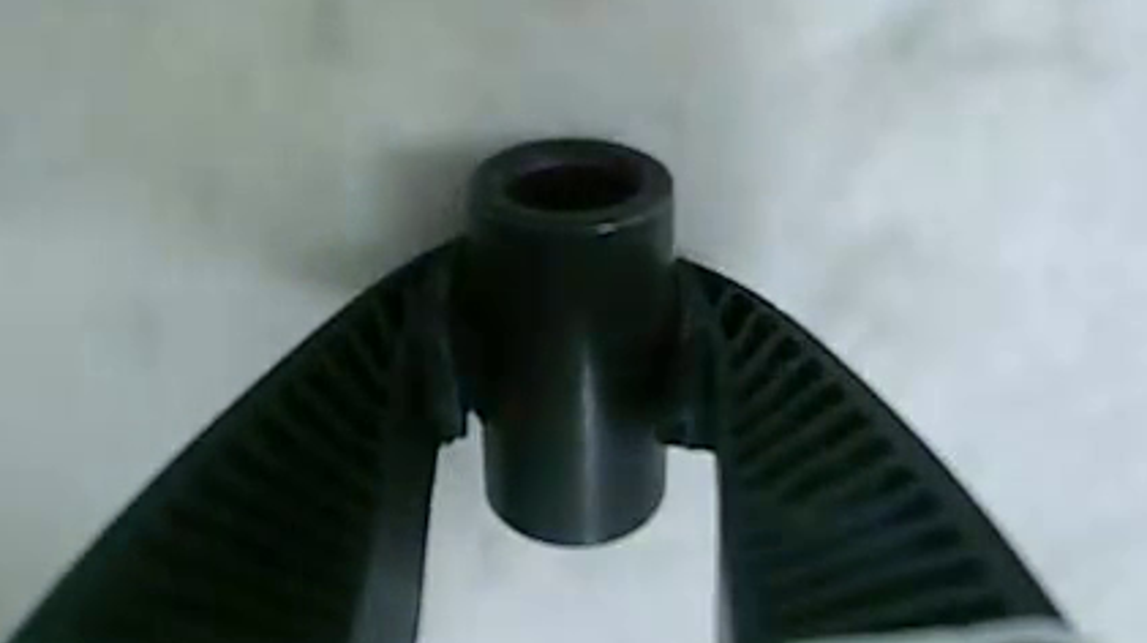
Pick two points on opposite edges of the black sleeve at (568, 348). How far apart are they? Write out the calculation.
Physical size ≈ 4.3 cm
Endpoints: (568, 140), (568, 546)
Apparent size = 546 - 140 = 406 px
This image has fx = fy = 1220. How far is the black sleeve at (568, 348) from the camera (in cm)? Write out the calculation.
Depth = focal length · physical size / apparent size = 1220 · 4.3 / 406 = 12.9 cm
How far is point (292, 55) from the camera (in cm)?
12.5
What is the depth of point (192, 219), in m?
0.133
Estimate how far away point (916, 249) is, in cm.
13.4
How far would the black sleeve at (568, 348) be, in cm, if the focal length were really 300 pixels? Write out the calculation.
Depth = focal length · physical size / apparent size = 300 · 4.3 / 406 = 3.2 cm
